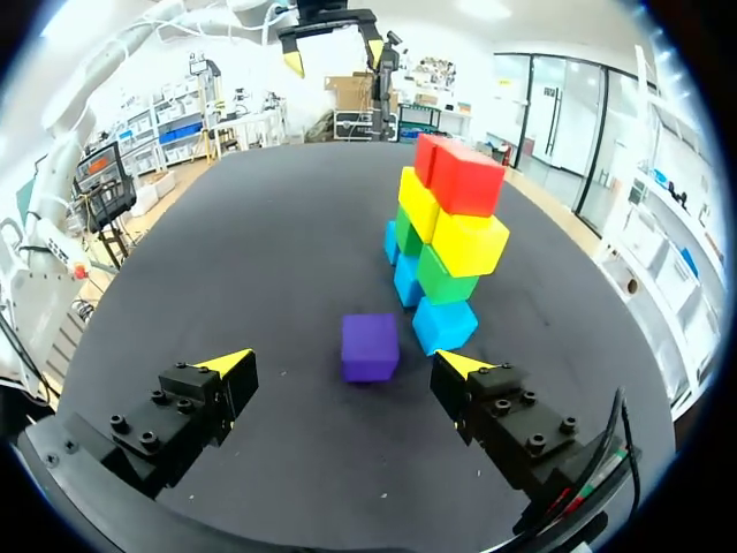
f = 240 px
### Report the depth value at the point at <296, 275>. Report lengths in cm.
20.8 cm

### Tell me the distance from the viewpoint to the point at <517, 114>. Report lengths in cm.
312.0 cm

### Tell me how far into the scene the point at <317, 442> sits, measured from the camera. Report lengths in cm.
10.7 cm

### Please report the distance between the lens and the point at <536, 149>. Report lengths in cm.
307.6 cm

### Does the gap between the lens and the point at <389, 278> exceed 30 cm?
nope

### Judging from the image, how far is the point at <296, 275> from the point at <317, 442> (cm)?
13.7 cm

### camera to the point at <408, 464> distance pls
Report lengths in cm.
9.7 cm

